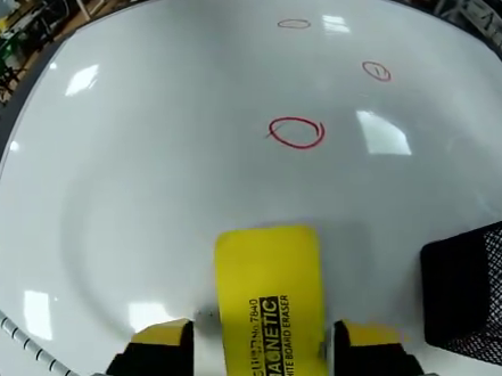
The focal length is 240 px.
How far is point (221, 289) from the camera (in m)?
0.099
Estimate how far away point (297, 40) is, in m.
0.186
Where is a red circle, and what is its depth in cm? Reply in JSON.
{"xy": [318, 128], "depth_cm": 15.8}
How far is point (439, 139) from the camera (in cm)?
15.9
